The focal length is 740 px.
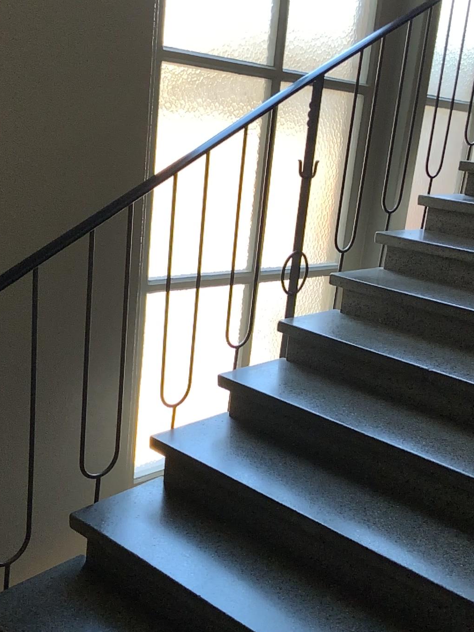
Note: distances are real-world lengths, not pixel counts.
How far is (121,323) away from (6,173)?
649 millimetres

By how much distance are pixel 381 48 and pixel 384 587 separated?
2105mm

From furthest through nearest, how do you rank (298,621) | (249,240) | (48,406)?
(249,240)
(48,406)
(298,621)

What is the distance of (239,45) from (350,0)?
727 millimetres

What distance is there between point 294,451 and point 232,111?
4.76ft

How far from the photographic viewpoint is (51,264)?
2366 millimetres

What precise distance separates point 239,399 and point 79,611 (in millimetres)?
875

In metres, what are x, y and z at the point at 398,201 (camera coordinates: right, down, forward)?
(0.82, -0.58, 3.75)

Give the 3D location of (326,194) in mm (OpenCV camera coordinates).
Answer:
(423, -576, 3507)

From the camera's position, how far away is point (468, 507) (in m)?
2.06

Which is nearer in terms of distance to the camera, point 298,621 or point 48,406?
point 298,621

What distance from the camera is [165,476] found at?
7.93ft

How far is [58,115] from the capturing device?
226 cm

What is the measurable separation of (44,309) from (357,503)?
1.15m

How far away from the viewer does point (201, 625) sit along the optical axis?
193cm

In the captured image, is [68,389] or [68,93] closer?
[68,93]

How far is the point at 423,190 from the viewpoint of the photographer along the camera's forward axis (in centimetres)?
343

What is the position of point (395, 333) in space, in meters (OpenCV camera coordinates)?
(0.60, 0.07, 2.81)

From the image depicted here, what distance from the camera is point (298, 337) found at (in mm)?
2768

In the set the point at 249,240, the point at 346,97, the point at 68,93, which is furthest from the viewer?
the point at 346,97

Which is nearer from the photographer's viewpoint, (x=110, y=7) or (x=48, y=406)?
(x=110, y=7)

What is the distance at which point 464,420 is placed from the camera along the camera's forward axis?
2.37 metres

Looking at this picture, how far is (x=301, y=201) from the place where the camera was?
2.72m
